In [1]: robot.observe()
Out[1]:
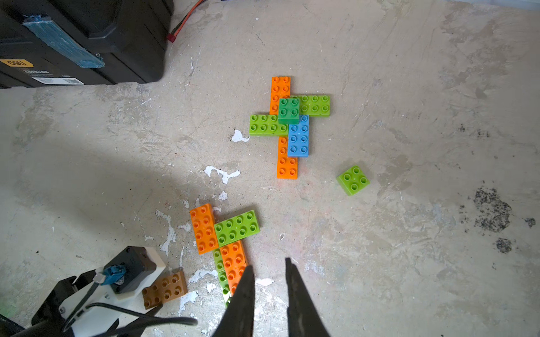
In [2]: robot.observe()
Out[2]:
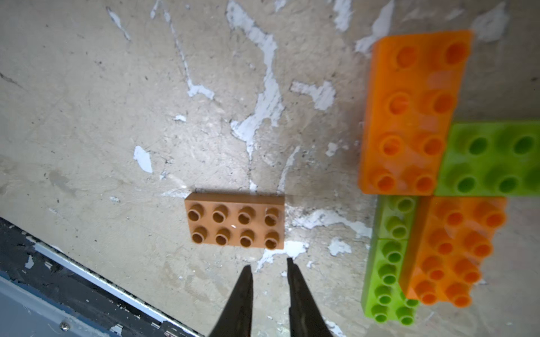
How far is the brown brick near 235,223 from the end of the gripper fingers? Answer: ~0.038 m.
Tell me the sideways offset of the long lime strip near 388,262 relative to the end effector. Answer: Right by 0.070 m.
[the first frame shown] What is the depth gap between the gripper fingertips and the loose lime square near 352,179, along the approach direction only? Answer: ~0.178 m.
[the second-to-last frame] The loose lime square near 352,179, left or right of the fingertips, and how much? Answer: Right by 0.120 m.
